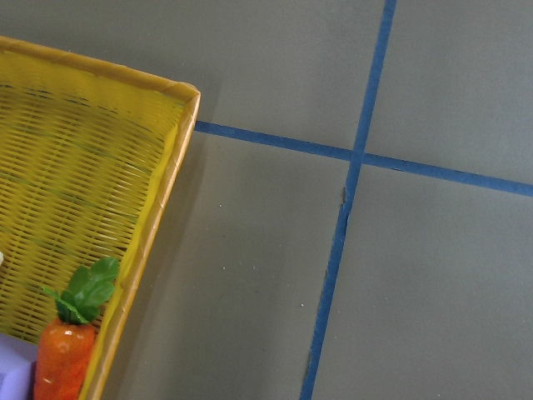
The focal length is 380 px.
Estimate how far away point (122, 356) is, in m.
0.35
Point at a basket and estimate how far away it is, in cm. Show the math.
Location: (95, 131)
Endpoints: (25, 339), (102, 61)
Apparent size = √((102 - 25)² + (339 - 61)²) = 288 px
Real size ≈ 25.8 cm
Depth = focal length · real size / apparent size = 380 · 25.8 / 288 = 34.0 cm
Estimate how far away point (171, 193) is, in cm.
36.1
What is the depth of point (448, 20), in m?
0.35
